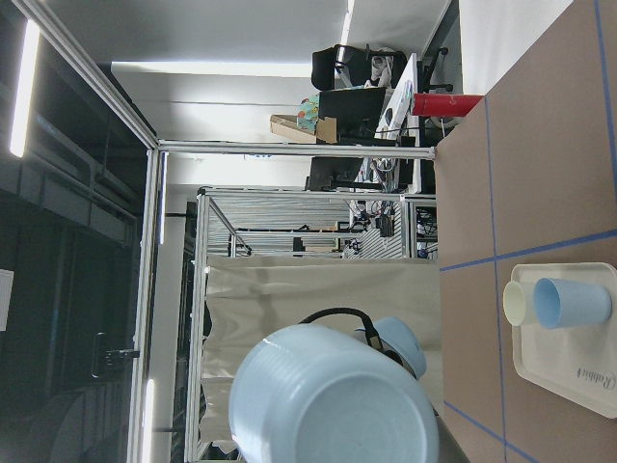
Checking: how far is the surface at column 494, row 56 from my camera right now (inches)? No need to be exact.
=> I'd say 50 inches.
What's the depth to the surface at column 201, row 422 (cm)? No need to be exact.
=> That's 188 centimetres.
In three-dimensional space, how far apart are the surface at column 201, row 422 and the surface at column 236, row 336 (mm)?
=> Just about 383 millimetres.
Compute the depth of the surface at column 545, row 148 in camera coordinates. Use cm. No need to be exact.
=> Its depth is about 83 centimetres.
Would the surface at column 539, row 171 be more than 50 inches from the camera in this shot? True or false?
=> false
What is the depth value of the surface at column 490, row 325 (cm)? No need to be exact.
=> The camera is 104 centimetres from the surface at column 490, row 325.
